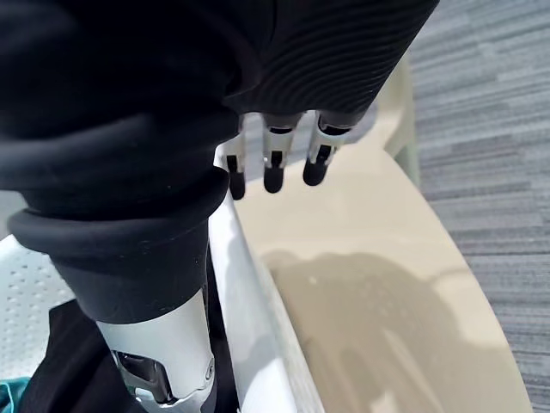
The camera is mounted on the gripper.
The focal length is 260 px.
What's nearer the camera in this picture, the surface at x=259, y=283 or the surface at x=113, y=249?
a: the surface at x=113, y=249 b: the surface at x=259, y=283
a

Estimate the distance from the camera to the surface at x=473, y=145.
a: 26.2 in b: 41.5 in
a

Please determine whether the surface at x=527, y=17 is closer to the camera than the surface at x=166, y=383.
a: No b: Yes
a

Could you estimate how far the surface at x=327, y=80 is from the camera?
a: 2.7 in b: 4.4 in
a

Tell me the distance from the viewpoint to the surface at x=479, y=348.
a: 8.7 in b: 5.7 in
b

